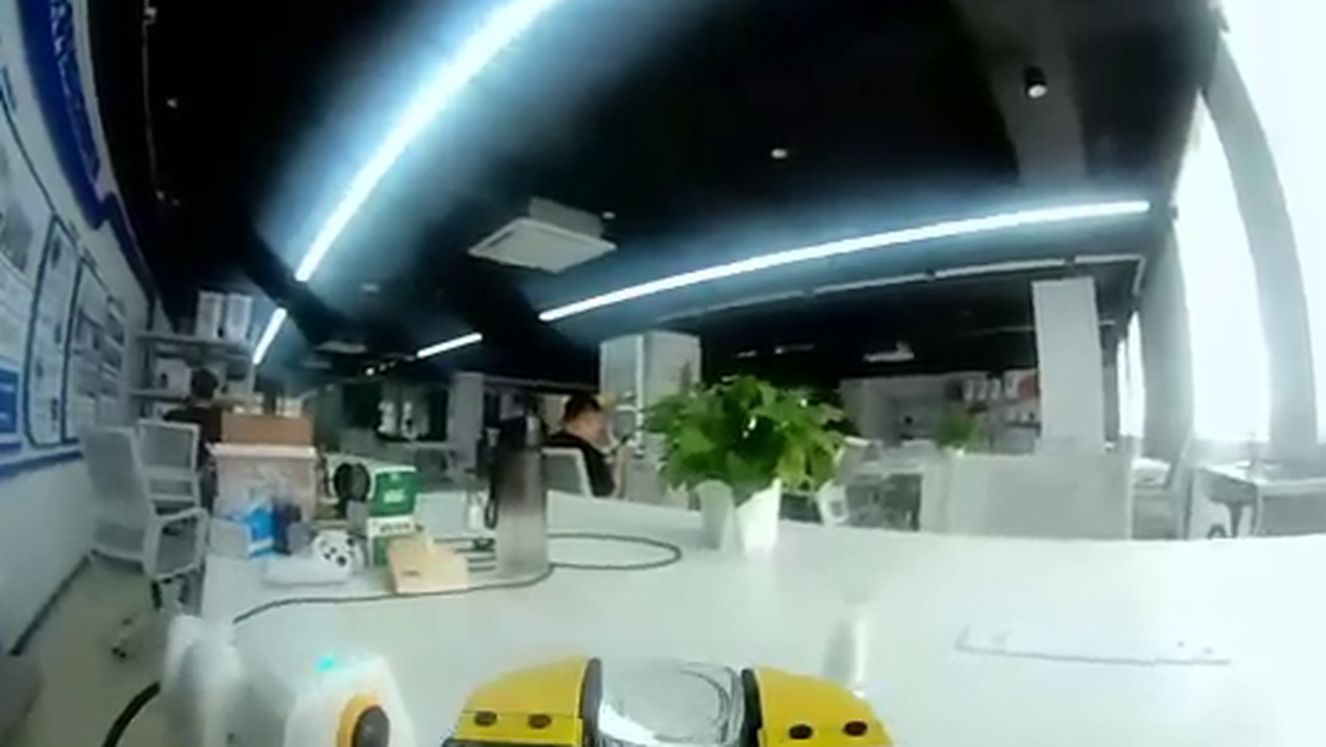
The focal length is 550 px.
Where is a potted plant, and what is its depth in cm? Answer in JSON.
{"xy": [745, 439], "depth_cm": 89.1}
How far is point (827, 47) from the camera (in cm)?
206.2
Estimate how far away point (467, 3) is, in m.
1.783
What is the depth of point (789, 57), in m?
2.164
